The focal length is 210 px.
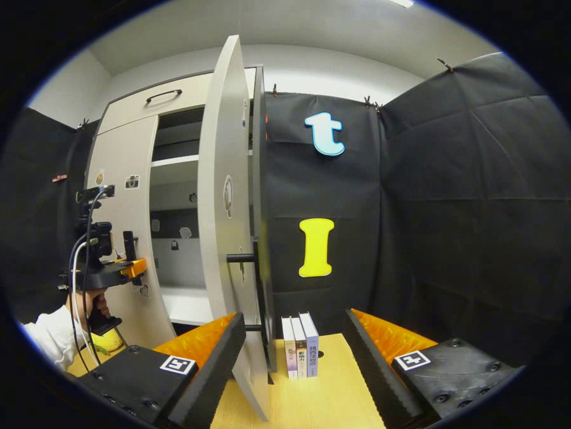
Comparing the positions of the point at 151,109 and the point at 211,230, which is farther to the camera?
the point at 151,109

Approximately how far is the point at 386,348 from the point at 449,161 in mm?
779

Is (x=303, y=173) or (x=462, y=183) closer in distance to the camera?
(x=462, y=183)

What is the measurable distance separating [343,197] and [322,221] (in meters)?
0.160

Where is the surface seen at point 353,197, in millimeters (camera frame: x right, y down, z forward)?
(320, -95, 908)

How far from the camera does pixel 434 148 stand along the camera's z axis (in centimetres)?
59.8

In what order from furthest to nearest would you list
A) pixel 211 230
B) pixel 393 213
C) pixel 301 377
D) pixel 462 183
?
pixel 393 213 > pixel 462 183 > pixel 301 377 > pixel 211 230

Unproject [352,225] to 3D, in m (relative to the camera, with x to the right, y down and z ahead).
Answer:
(0.310, 0.057, 0.909)

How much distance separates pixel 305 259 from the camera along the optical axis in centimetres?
87.4

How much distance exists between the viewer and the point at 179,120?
1.379 ft

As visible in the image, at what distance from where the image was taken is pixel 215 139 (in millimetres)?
151

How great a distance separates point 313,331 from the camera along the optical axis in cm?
27.2

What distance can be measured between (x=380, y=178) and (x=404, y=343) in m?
0.985

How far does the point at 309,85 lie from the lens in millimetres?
896

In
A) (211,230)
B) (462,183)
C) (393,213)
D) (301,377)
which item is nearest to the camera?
(211,230)

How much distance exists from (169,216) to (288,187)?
498 millimetres

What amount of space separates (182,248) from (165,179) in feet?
0.899

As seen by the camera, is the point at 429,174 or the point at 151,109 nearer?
the point at 151,109

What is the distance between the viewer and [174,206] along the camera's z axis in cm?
63.9

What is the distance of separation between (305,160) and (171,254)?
704mm

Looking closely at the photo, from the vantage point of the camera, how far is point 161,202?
627 mm

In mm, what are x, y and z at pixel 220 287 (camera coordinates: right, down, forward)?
(-53, 65, 147)

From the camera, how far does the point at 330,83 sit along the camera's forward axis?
910 mm
